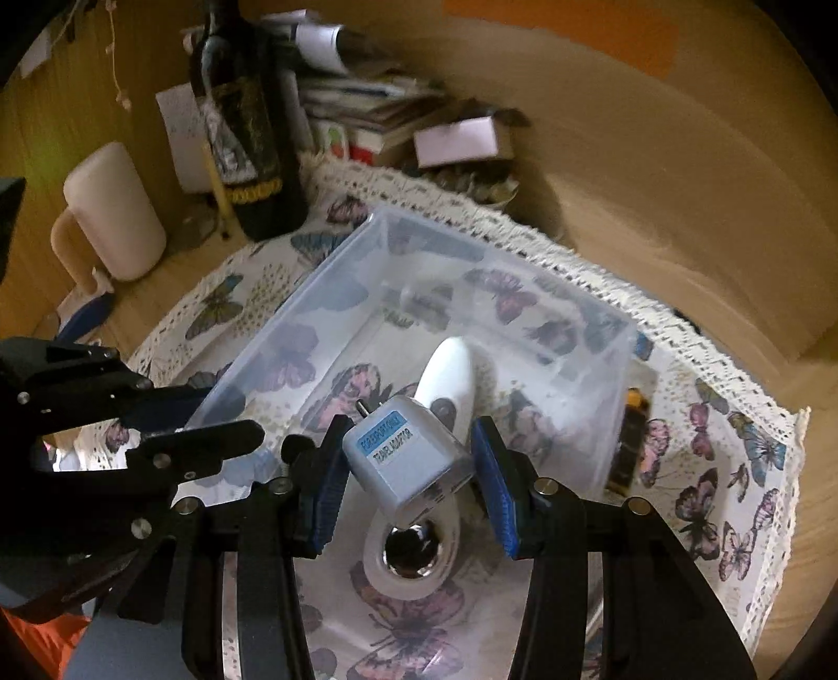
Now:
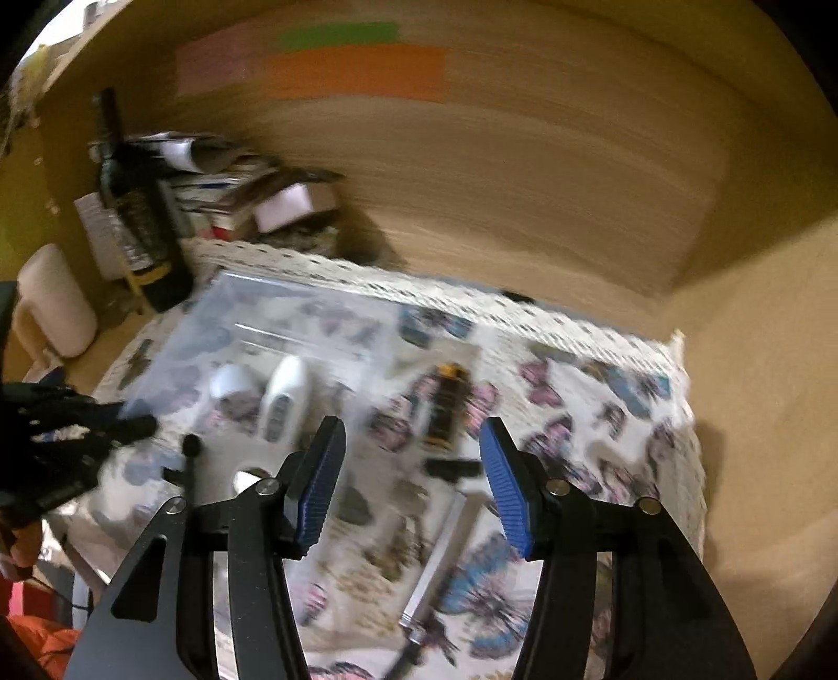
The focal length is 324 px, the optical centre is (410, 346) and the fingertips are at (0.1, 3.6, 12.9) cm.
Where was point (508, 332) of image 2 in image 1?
[681, 363]
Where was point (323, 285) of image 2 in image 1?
[498, 252]
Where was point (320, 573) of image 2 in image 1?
[462, 632]
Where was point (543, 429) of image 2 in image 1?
[696, 483]
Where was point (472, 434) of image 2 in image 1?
[643, 481]
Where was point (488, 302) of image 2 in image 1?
[669, 322]
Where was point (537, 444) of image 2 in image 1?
[690, 498]
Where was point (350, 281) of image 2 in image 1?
[532, 256]
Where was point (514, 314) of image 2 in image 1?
[689, 344]
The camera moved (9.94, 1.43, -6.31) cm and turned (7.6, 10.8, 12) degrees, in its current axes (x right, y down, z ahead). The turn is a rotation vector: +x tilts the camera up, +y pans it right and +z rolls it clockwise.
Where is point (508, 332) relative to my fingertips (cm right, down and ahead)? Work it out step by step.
Same point in image 1: (681, 363)
Lens distortion: too large to triangulate
Estimated depth ≈ 31.7 cm
Right of the camera ≈ 9.9 cm
Down from the camera ≈ -1.4 cm
From the fingertips = (right, down, depth) − fingertips = (9.9, -1.4, 31.7) − (0.1, 3.6, 12.9) = (9.8, -5.0, 18.8) cm
Between the fingers? no
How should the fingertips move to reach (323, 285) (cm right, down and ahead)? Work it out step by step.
Same point in image 1: (498, 252)
Lens distortion: small
With the camera's turn undone = (498, 252) rotated by (-7.6, -10.8, -12) degrees = (418, 290)
Shift in x = 418 − 323 = 95 px
Pixels from centre = 418 − 410 = 8 px
Depth = (focal length × move right − pixels from centre × move ahead) / shift = (324 × 9.94 − 8 × (-6.31)) / 95 = (3220.56 − (-50.48)) / 95 = 3271.04 / 95 = 34.4 cm
Right of the camera ≈ -9.6 cm
Down from the camera ≈ -6.8 cm
From the fingertips = (right, down, depth) − fingertips = (-9.6, -6.8, 34.4) − (0.1, 3.6, 12.9) = (-9.7, -10.4, 21.5) cm
Between the fingers? no
